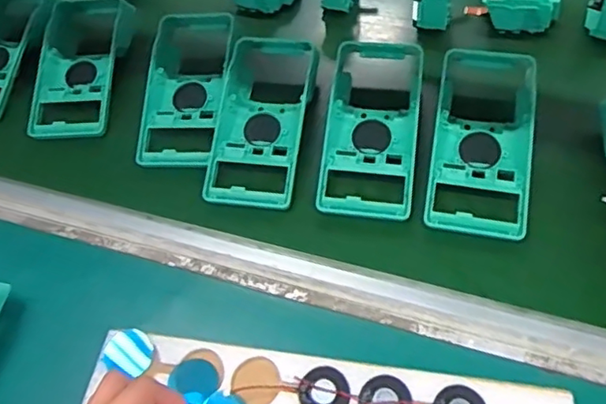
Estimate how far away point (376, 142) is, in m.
0.513
